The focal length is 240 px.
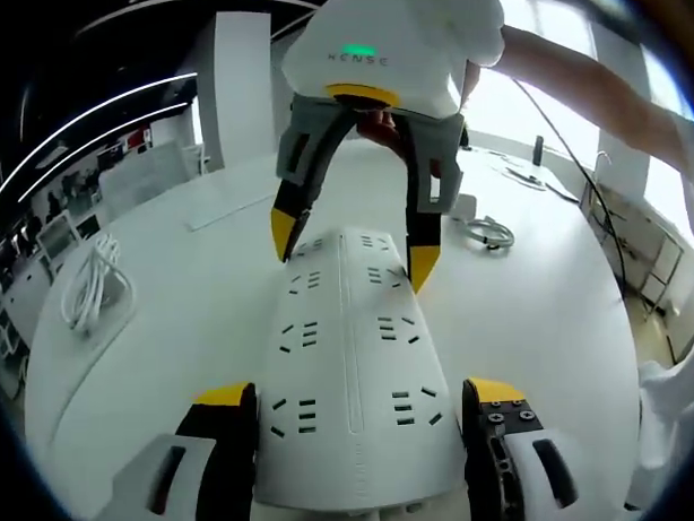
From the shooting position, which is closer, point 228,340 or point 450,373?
point 450,373

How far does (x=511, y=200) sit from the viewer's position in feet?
1.298

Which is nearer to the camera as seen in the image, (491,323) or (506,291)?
(491,323)

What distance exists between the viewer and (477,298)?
0.574 feet

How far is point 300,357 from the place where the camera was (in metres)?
0.107

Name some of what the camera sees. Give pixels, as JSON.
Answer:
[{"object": "bare forearm", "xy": [591, 88]}]

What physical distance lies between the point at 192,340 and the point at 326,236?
138 mm

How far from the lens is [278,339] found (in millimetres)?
120

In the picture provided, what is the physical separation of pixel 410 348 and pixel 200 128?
10.889 feet

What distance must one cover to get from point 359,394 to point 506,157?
1472 millimetres

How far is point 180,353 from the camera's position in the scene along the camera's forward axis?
0.138m

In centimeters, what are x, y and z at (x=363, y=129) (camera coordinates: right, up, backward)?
(1.0, 8.3, -13.6)

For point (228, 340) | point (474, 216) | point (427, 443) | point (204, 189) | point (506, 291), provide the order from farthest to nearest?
point (204, 189), point (474, 216), point (506, 291), point (228, 340), point (427, 443)

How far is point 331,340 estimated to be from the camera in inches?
4.40

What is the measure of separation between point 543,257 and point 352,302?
0.259m

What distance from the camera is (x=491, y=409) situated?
0.068 meters

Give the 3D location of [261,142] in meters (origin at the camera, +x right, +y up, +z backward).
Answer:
(-1.013, 1.403, -2.473)

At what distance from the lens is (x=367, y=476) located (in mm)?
57
